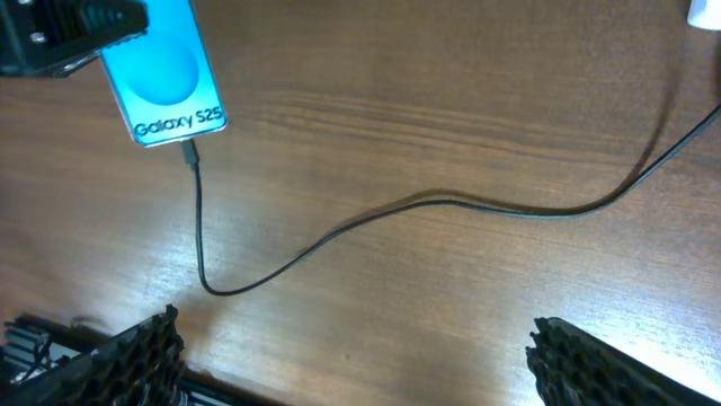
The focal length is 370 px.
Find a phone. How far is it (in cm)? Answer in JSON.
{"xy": [159, 69], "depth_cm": 26.6}
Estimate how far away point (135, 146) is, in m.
0.459
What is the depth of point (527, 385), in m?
0.334
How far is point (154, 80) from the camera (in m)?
0.267
